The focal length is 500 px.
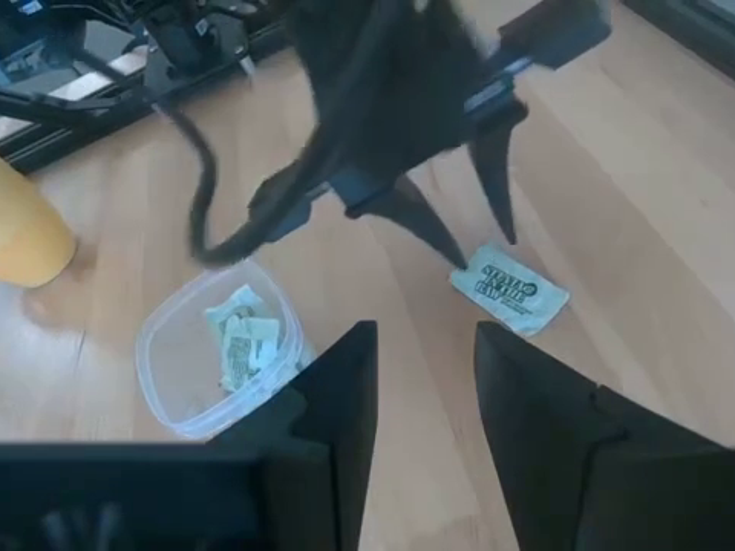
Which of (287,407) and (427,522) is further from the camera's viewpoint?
(427,522)

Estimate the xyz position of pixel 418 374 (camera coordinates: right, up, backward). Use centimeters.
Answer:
(2.8, -5.3, -26.7)

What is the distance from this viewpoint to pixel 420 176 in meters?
0.35

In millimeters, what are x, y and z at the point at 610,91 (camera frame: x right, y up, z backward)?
(168, 128, -339)

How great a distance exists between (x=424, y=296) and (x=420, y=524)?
12.3 cm

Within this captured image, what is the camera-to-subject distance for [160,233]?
42.5cm

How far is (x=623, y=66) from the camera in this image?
1.144 feet

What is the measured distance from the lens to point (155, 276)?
1.291ft

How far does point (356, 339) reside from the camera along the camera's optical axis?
9.5cm

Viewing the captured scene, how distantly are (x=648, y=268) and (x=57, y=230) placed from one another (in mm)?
451

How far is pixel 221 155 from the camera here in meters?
0.46

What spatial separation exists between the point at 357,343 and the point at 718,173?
0.28 metres

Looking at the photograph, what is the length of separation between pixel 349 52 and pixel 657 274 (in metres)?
0.19

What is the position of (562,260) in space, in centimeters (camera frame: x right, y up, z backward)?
(10.9, 0.8, -27.6)

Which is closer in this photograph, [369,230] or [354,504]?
[354,504]

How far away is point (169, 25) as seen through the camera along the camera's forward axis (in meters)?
0.50

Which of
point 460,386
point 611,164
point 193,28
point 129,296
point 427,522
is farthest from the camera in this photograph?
point 193,28

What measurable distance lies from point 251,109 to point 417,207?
302mm

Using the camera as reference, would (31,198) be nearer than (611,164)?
No

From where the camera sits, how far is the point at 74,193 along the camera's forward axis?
518 millimetres

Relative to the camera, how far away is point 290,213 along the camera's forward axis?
9.79 inches

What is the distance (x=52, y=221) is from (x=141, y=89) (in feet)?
0.68

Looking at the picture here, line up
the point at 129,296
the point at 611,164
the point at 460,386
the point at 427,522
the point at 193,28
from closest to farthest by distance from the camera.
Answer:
the point at 427,522 < the point at 460,386 < the point at 611,164 < the point at 129,296 < the point at 193,28
